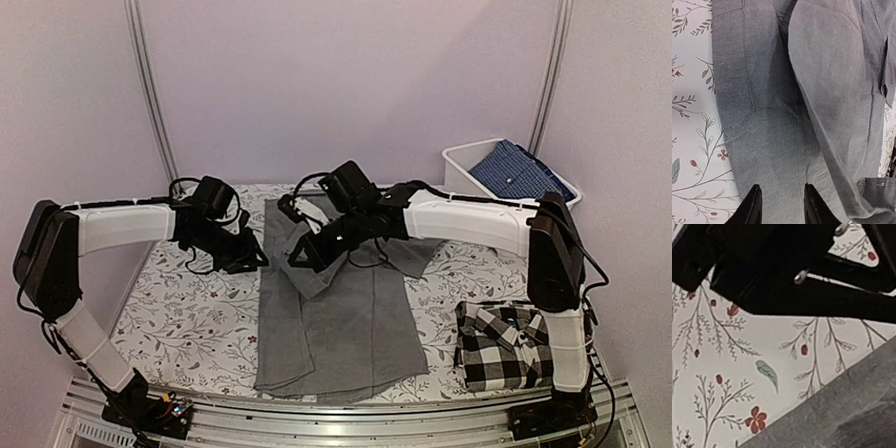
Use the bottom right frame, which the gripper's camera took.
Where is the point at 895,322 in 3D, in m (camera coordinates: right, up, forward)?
(0.046, 0.005, 0.155)

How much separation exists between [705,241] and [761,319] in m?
0.210

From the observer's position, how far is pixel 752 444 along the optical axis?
26.3cm

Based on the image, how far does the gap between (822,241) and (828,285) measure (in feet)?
0.079

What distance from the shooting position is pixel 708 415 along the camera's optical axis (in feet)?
1.001

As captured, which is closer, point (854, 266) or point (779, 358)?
point (854, 266)

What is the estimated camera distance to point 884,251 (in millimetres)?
135

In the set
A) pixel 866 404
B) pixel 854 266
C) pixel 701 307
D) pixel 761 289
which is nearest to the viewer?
pixel 761 289

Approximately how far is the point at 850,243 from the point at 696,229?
0.215 m

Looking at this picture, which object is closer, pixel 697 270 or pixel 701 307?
pixel 697 270

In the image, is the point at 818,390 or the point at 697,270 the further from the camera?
the point at 818,390

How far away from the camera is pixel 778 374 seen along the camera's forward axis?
0.287 m

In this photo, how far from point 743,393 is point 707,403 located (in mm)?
36

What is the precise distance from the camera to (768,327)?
306 mm

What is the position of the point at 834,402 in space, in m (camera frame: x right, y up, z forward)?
(0.033, -0.044, 0.251)

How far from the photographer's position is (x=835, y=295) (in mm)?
140

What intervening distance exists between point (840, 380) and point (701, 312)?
153mm

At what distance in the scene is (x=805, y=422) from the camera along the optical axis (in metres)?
0.254

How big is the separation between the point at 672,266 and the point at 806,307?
52 mm

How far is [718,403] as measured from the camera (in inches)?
11.99

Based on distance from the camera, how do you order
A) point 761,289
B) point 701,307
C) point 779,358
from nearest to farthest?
point 761,289 < point 779,358 < point 701,307

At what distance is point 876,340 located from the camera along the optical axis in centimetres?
26.0

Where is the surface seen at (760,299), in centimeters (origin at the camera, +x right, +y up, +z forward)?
(-0.8, 1.2, 13.0)
